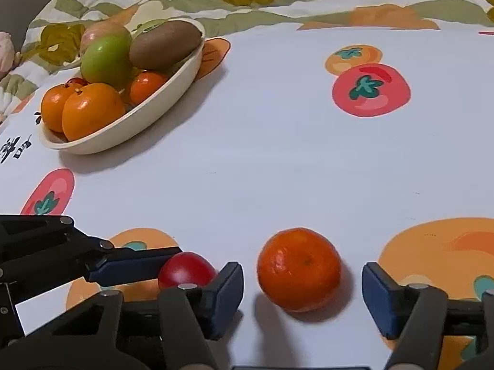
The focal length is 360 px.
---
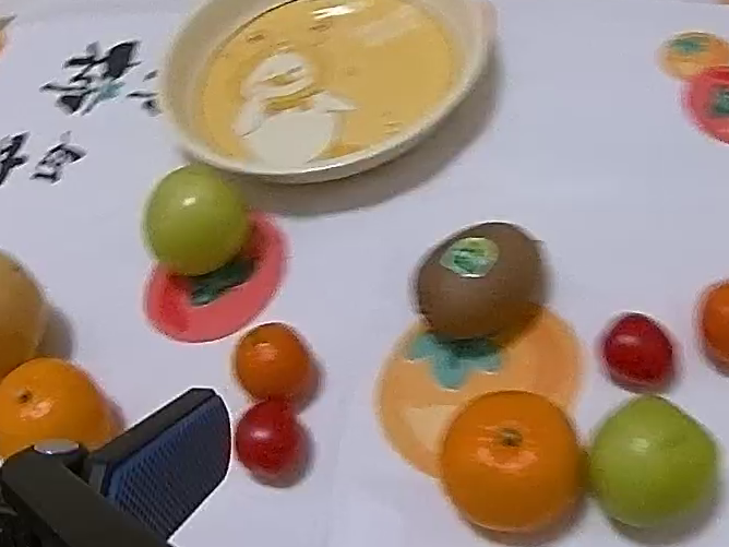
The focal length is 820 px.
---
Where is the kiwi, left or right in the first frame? left
